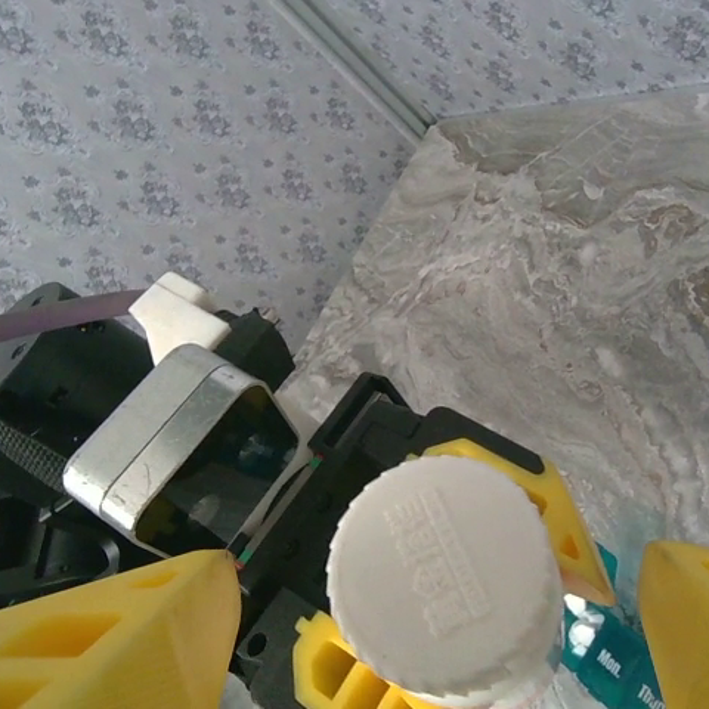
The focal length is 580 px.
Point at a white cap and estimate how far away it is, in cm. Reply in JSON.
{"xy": [445, 579], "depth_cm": 9.8}
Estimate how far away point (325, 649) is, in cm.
14.4
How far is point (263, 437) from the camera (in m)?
0.144
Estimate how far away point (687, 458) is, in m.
0.361
